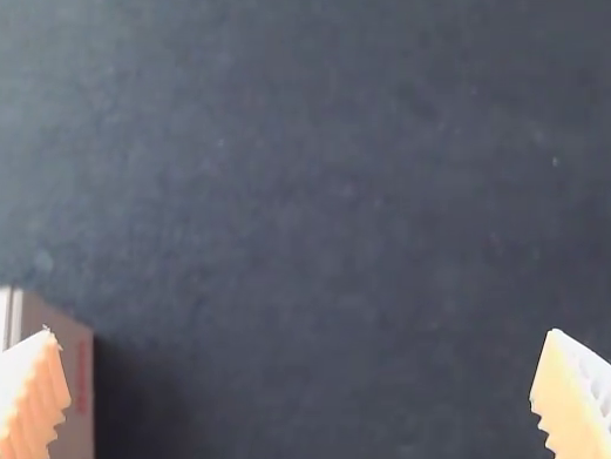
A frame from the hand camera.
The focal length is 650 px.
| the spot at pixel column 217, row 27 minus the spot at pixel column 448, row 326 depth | 5 in. |
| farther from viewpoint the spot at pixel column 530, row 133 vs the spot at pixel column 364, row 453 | The spot at pixel column 530, row 133. |
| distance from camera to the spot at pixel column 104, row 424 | 14 in. |
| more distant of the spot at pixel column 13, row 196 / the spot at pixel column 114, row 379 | The spot at pixel column 13, row 196. |
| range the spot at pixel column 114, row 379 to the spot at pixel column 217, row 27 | 11 in. |
